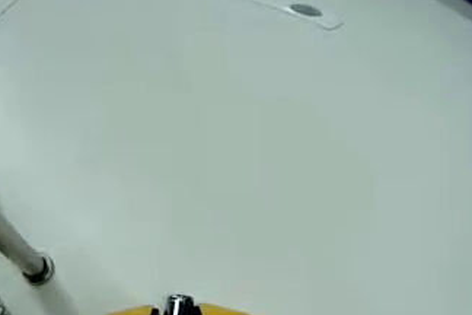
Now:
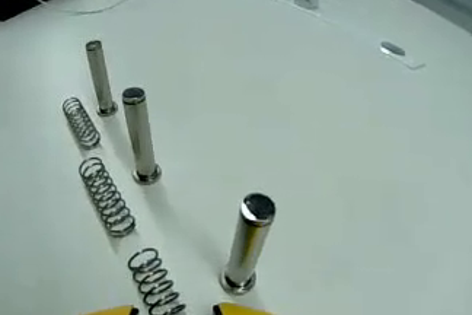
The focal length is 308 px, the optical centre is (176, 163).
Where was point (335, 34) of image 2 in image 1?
[237, 6]
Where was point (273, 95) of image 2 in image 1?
[172, 110]
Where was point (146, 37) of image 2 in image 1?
[20, 61]
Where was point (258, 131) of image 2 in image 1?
[161, 170]
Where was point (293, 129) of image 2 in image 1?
[204, 154]
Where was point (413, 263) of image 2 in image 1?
[376, 294]
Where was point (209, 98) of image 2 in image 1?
[95, 134]
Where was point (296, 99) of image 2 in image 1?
[202, 109]
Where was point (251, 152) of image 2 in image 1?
[156, 203]
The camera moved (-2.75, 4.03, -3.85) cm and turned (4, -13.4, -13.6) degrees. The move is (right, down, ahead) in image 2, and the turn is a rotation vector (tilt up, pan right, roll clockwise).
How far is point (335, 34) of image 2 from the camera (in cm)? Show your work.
In image 1: (237, 6)
Lens distortion: too large to triangulate
Estimated depth ≈ 34.7 cm
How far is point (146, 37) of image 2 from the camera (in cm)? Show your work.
In image 1: (20, 61)
Lens distortion: too large to triangulate
Estimated depth ≈ 33.9 cm
